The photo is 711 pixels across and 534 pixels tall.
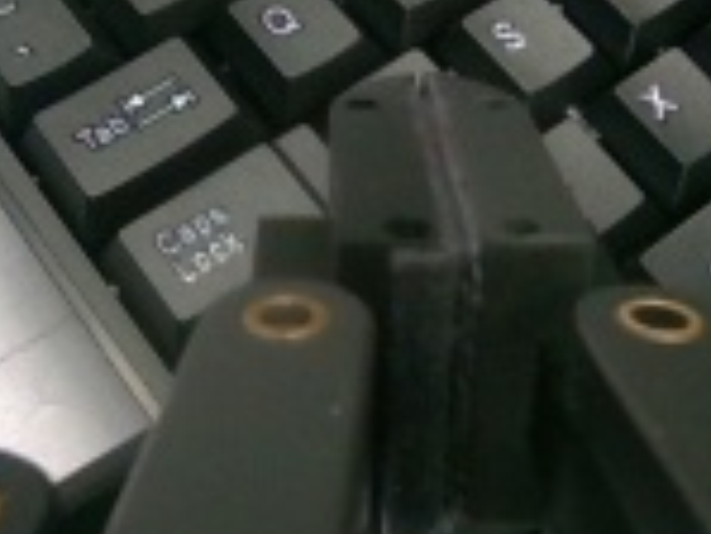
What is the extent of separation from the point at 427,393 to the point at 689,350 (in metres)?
0.022

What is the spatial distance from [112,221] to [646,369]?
0.072 m

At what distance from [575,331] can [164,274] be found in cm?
5.5

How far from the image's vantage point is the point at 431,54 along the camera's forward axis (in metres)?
0.137

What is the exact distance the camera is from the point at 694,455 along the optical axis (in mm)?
64

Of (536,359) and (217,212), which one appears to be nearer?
(536,359)

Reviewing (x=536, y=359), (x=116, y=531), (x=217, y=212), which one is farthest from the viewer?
(x=217, y=212)

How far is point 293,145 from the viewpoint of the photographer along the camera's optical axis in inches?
5.01

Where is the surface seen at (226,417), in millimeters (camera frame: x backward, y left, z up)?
(-68, 8, -10)

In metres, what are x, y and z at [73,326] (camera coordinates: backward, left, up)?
(-0.136, 0.037, -0.008)

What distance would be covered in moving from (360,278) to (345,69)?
0.180 feet

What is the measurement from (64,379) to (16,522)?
0.241ft

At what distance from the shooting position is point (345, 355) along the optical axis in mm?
74

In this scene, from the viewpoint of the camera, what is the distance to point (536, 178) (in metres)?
0.091

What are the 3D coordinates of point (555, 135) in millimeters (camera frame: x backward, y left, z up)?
(-129, -25, 16)

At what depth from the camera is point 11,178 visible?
0.125 m

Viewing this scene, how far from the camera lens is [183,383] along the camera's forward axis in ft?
0.233

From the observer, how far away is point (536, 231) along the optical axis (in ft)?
0.275

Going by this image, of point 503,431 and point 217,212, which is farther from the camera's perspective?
point 217,212

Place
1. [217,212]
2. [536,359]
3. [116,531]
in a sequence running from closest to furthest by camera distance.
[116,531]
[536,359]
[217,212]

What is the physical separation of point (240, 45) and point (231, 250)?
30 millimetres

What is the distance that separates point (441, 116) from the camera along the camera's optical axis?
0.101 meters
